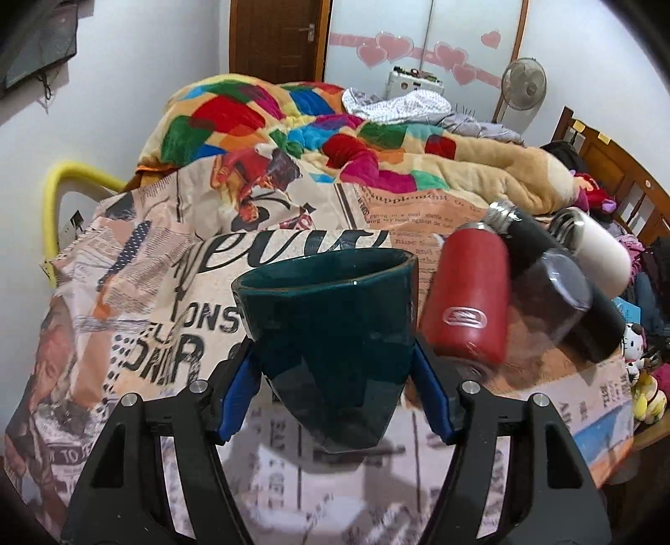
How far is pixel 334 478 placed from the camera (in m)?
0.118

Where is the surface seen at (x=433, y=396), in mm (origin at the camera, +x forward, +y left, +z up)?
(75, -33, -43)

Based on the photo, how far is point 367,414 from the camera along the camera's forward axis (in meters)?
0.095

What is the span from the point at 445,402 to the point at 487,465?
2.8cm

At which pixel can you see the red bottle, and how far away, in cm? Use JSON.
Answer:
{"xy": [467, 304], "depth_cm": 13.6}

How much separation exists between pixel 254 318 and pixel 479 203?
0.548m

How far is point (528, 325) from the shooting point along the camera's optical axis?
0.148 meters

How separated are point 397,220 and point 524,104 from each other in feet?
5.596

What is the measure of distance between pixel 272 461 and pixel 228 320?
0.107 m

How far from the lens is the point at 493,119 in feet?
4.661

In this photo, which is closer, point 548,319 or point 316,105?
point 548,319

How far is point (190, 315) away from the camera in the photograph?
0.589 ft

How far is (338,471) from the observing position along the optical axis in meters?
0.122

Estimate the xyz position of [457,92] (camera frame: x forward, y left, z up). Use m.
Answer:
(1.510, -0.968, 1.412)

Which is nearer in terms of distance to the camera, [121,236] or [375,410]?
[375,410]

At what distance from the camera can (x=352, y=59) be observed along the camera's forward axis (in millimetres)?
1417

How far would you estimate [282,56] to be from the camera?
176.9 cm

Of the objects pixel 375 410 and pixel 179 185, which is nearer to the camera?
pixel 375 410
